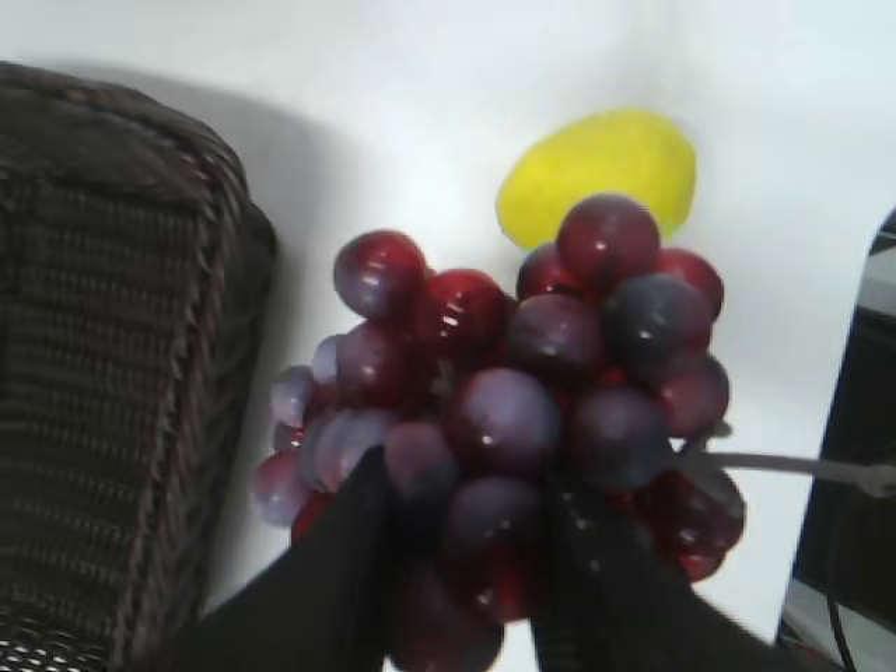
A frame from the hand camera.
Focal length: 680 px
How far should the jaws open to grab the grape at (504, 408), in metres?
0.017 m
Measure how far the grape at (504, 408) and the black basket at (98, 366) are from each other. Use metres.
0.349 m
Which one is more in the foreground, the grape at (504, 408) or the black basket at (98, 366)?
The grape
